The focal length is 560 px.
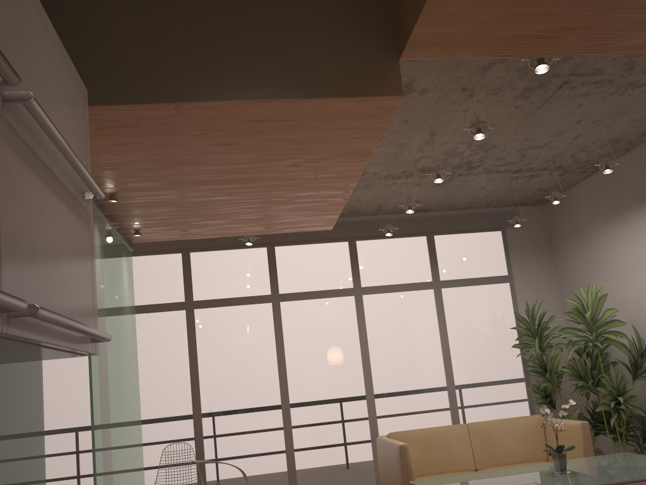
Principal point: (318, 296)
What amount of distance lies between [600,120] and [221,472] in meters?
5.24

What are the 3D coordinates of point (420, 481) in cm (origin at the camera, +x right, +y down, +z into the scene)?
(78, 143, 430)

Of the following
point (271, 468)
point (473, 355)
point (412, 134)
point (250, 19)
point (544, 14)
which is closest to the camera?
point (544, 14)

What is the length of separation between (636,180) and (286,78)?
4696 mm

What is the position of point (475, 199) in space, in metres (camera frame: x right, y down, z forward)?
(1.92, -1.19, 6.83)

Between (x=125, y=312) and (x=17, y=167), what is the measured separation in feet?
10.0

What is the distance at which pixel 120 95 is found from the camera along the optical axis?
2324 millimetres

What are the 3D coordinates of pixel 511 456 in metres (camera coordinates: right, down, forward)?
(1.90, 1.57, 5.47)

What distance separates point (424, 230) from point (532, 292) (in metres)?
1.62

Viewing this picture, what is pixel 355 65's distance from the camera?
249cm

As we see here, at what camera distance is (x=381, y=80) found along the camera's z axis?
2492 mm

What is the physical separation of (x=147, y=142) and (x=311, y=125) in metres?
0.79

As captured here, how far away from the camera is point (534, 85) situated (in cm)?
414

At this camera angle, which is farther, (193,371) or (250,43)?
(193,371)

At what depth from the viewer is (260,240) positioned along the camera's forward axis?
6.78 metres

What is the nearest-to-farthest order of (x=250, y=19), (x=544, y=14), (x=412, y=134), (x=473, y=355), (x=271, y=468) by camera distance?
(x=544, y=14) → (x=250, y=19) → (x=412, y=134) → (x=271, y=468) → (x=473, y=355)

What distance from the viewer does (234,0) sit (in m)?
2.46

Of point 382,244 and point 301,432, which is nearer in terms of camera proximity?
point 301,432

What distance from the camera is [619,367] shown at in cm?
618

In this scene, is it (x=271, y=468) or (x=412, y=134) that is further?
(x=271, y=468)

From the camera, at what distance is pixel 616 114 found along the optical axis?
4803mm

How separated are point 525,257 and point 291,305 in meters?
3.12

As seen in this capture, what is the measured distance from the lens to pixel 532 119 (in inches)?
186
